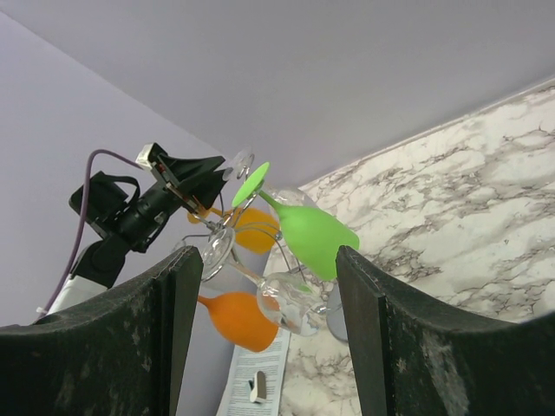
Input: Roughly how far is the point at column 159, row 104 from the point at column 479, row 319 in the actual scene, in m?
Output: 1.005 metres.
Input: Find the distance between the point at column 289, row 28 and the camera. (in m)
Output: 0.637 metres.
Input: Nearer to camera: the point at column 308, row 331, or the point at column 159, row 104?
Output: The point at column 308, row 331.
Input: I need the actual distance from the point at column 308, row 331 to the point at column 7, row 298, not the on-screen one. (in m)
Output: 0.640 metres.
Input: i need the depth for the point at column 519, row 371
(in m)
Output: 0.038 metres.
